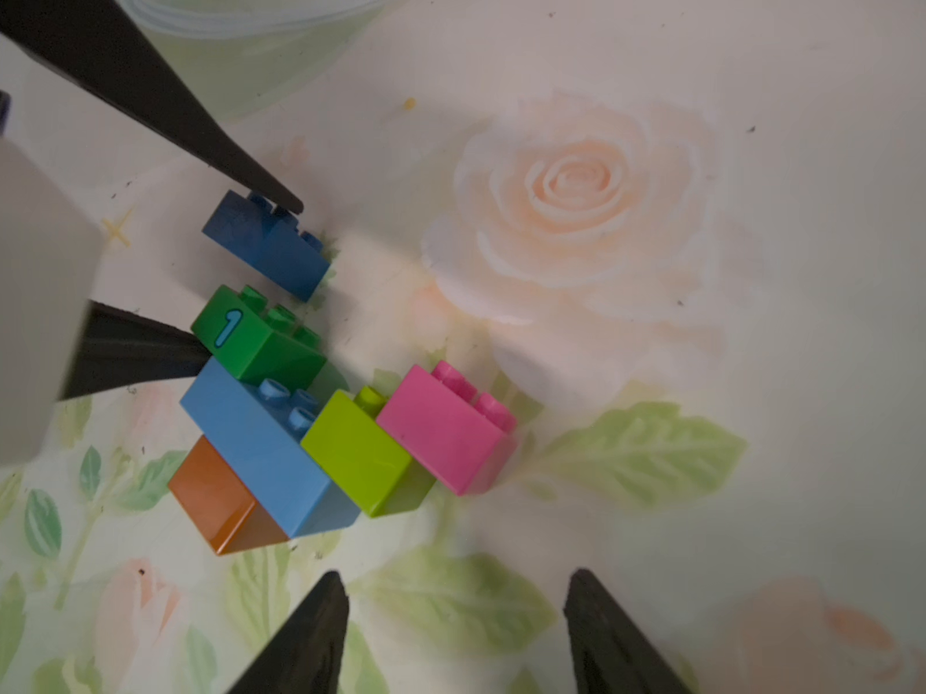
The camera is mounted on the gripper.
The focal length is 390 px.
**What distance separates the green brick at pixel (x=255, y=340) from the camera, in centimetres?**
13.0 centimetres

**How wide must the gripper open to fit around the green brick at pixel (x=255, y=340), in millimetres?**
30 millimetres

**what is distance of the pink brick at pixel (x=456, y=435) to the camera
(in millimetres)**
106 millimetres

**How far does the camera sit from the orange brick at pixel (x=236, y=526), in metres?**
0.120 metres

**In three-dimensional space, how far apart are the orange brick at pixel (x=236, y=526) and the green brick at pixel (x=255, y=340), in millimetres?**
55 millimetres

